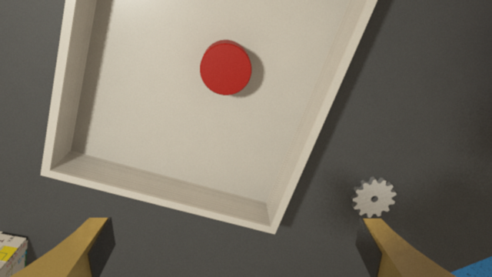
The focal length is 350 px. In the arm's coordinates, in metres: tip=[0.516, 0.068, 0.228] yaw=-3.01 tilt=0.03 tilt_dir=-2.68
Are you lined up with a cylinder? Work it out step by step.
Cylinder: at (225, 68)
Going straight down, the gripper lands at: (229, 77)
Gap right in the image ≈ -0.004 m
Gap up in the image ≈ 0.009 m
Image right, in the arm's axes = (cos(yaw), sin(yaw)) = (cos(-3.01), sin(-3.01)) = (-0.991, -0.131)
Image up, in the arm's axes = (-sin(yaw), cos(yaw)) = (0.131, -0.991)
Move = gap right × image right + gap up × image up = -0.004 × (-0.991, -0.131) + 0.009 × (0.131, -0.991) = (0.005, -0.008) m
New position = tip + move = (0.516, 0.068) + (0.005, -0.008) = (0.521, 0.060) m
Length of the move = √(0.005² + (-0.008)²) = 0.009 m
Lined up (within 0.02 m)? 0.009 < 0.02, so yes
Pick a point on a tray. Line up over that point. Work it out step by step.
Tray: at (185, 131)
Going straight down, the gripper lands at: (229, 77)
Gap right in the image ≈ -0.045 m
Gap up in the image ≈ -0.062 m
Image right, in the arm's axes = (cos(yaw), sin(yaw)) = (cos(-3.01), sin(-3.01)) = (-0.991, -0.131)
Image up, in the arm's axes = (-sin(yaw), cos(yaw)) = (0.131, -0.991)
Move = gap right × image right + gap up × image up = -0.045 × (-0.991, -0.131) + (-0.062) × (0.131, -0.991) = (0.036, 0.067) m
New position = tip + move = (0.516, 0.068) + (0.036, 0.067) = (0.552, 0.135) m
Length of the move = √(0.036² + 0.067²) = 0.076 m
Lined up already (within 0.02 m)? 0.076 ≥ 0.02, so no
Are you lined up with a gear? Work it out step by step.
Gear: at (370, 191)
Going straight down, the gripper lands at: (229, 77)
Gap right in the image ≈ 0.158 m
Gap up in the image ≈ -0.133 m
Image right, in the arm's axes = (cos(yaw), sin(yaw)) = (cos(-3.01), sin(-3.01)) = (-0.991, -0.131)
Image up, in the arm's axes = (-sin(yaw), cos(yaw)) = (0.131, -0.991)
Move = gap right × image right + gap up × image up = 0.158 × (-0.991, -0.131) + (-0.133) × (0.131, -0.991) = (-0.174, 0.111) m
New position = tip + move = (0.516, 0.068) + (-0.174, 0.111) = (0.342, 0.179) m
Length of the move = √((-0.174)² + 0.111²) = 0.206 m
Lined up (within 0.02 m)? 0.206 ≥ 0.02, so no
